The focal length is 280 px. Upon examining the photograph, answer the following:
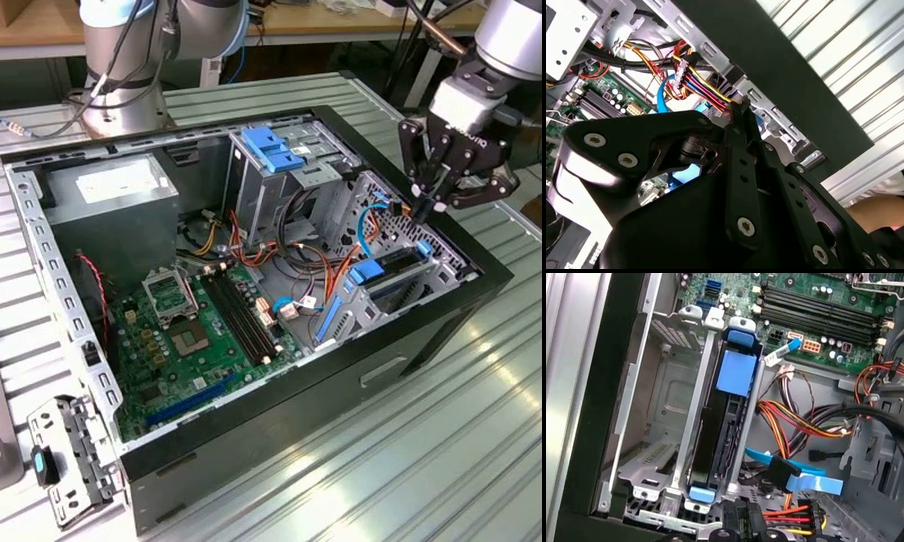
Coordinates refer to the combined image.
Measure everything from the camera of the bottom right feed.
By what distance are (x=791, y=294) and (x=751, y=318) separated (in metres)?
0.052

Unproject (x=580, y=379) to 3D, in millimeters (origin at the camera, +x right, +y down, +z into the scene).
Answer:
(-175, -34, 341)

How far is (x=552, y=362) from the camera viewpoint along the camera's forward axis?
0.340 metres

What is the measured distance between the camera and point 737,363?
7.24 inches

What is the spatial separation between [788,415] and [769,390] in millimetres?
62

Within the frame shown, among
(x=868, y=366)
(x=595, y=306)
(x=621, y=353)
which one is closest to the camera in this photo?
(x=621, y=353)

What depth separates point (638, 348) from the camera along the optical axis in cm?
17.4

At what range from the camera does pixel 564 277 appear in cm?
33.4

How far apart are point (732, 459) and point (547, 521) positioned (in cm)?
29.4

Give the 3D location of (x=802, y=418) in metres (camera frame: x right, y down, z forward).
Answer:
(0.076, 0.010, 0.276)

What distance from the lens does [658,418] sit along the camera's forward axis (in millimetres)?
340

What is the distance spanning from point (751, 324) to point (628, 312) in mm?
76

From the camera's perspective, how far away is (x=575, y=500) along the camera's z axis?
0.562 feet

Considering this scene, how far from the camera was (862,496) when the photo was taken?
0.302m

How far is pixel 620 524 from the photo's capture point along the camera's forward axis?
174 mm

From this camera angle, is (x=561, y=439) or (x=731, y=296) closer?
(x=731, y=296)

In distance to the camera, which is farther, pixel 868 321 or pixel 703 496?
pixel 868 321
